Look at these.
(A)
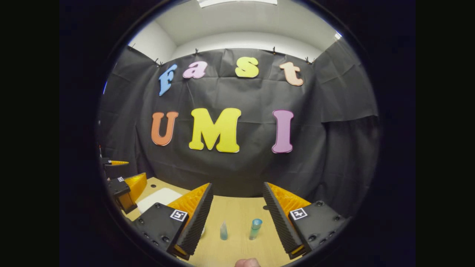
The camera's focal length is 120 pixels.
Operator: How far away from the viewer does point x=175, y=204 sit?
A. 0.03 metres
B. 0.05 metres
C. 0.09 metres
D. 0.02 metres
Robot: C
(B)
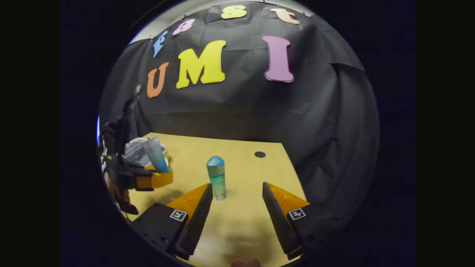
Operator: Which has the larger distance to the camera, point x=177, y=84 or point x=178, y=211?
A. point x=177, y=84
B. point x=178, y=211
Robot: A
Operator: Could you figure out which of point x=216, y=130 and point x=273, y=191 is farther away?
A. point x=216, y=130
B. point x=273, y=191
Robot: A
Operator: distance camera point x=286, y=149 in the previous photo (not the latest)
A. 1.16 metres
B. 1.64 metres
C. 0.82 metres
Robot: C
